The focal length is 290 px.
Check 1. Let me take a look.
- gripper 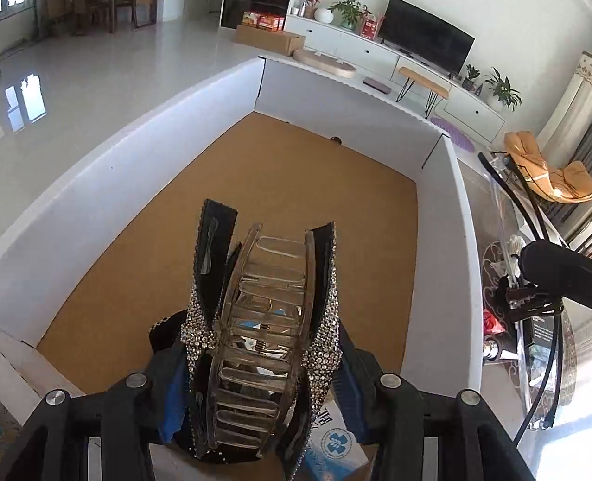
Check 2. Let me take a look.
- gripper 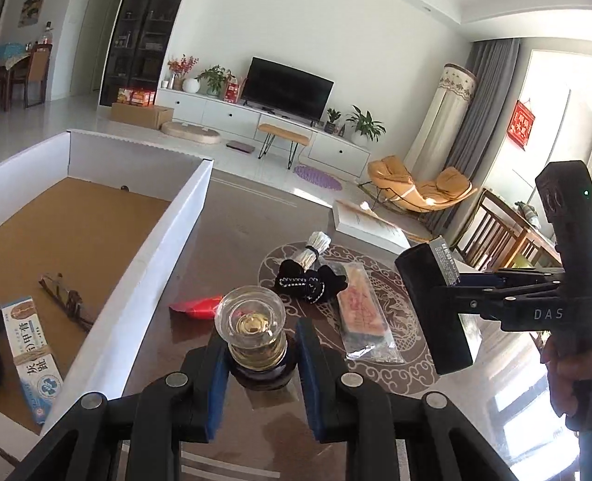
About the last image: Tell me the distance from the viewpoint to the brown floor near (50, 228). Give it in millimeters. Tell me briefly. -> Close to 315 millimetres.
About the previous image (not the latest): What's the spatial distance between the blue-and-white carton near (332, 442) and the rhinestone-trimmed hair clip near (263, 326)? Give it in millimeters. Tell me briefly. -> ~131 millimetres
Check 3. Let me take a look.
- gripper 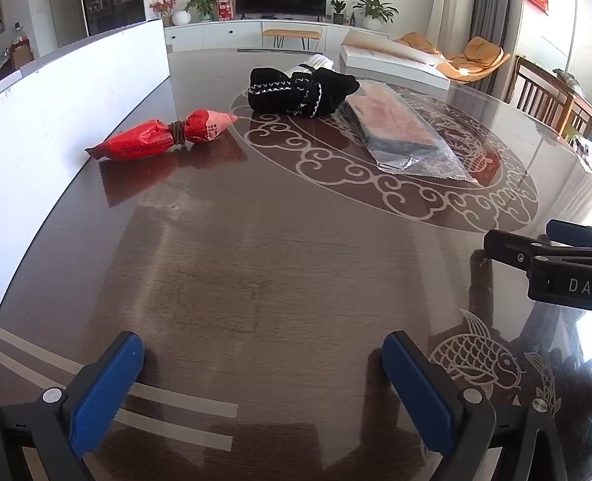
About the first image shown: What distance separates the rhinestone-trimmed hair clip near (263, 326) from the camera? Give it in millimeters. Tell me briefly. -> Somewhere near 102 millimetres.
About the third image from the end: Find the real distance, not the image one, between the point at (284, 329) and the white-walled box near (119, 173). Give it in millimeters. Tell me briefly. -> Roughly 198 millimetres in a straight line.
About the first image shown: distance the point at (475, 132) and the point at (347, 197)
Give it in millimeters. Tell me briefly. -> Around 2861 millimetres, point to point.
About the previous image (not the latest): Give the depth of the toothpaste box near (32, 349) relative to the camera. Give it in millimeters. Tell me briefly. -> I'd say 163 millimetres.
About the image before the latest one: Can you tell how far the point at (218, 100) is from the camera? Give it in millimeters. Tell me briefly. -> The point at (218, 100) sits about 2700 millimetres away.
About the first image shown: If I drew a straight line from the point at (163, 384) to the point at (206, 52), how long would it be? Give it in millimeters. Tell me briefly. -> ~2793 millimetres
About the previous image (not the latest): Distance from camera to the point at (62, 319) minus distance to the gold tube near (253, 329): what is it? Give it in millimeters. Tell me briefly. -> The point at (62, 319) is 139 millimetres farther back.
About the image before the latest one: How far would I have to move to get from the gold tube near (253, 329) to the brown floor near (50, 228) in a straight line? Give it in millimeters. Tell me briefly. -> 425 millimetres or so.
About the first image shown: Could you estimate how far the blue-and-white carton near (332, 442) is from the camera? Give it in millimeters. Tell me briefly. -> Depth: 163 millimetres.
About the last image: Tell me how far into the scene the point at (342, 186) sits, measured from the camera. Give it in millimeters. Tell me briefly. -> The depth is 198 millimetres.
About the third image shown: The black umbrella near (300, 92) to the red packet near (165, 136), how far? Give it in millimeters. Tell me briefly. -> Close to 131 millimetres.
